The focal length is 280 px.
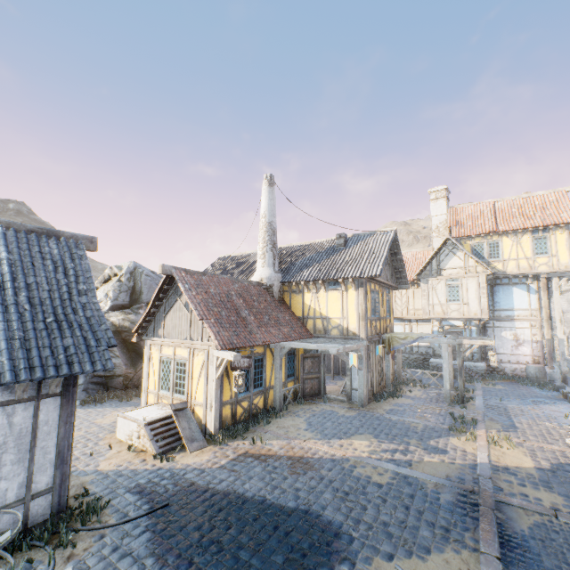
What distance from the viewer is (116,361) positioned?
574 inches

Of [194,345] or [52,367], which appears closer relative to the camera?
[52,367]

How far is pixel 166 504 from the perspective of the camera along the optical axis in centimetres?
604

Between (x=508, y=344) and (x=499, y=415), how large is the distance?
9.91 metres

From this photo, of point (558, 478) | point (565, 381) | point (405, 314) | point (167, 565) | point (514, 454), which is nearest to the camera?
point (167, 565)

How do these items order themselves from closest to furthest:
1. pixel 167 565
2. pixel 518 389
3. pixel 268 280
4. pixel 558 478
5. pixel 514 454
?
pixel 167 565, pixel 558 478, pixel 514 454, pixel 268 280, pixel 518 389

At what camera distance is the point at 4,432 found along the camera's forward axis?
504cm

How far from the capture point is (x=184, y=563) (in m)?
4.66

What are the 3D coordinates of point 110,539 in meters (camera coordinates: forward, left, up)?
(5.15, 3.15, -4.60)

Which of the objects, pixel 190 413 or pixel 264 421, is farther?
pixel 264 421

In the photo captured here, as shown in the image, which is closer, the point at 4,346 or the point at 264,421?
the point at 4,346

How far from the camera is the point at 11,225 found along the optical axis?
6.38 m

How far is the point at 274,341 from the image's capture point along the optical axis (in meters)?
11.8

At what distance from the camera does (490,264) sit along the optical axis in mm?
19875

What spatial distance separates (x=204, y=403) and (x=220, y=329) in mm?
2526

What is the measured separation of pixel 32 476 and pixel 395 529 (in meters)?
6.90

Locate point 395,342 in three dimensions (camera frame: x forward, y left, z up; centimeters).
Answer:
(1500, -584, -302)

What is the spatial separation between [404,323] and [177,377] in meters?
19.6

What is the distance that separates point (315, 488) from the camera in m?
6.73

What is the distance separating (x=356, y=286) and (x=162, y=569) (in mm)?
11520

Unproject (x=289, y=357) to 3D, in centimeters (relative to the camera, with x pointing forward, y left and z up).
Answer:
(1348, -23, -343)

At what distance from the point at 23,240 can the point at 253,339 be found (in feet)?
23.7

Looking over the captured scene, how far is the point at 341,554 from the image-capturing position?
4.87 m
